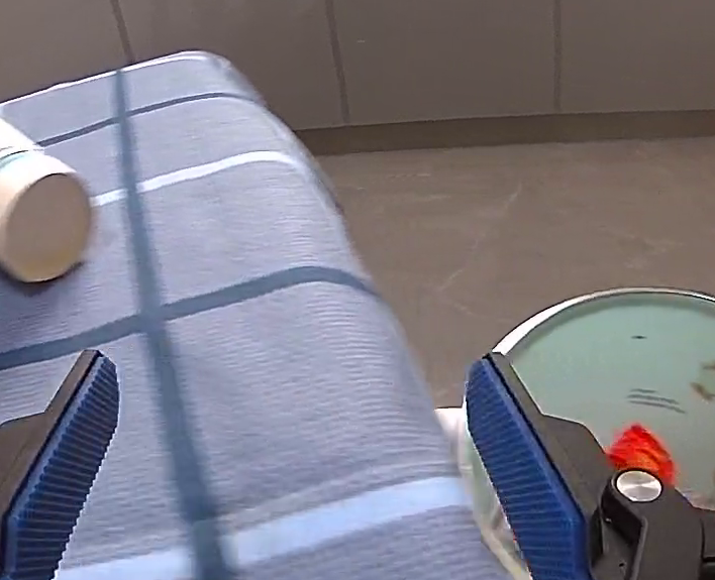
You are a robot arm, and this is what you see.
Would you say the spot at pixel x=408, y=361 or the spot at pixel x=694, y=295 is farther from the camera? I think the spot at pixel x=694, y=295.
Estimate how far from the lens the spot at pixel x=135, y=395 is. Around 19.9 centimeters.
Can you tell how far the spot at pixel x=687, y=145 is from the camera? Close to 116.7 centimeters.
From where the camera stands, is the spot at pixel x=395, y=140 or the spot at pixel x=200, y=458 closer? The nearer one is the spot at pixel x=200, y=458.
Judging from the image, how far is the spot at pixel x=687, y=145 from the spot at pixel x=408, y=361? Straight line: 121.0 centimeters.
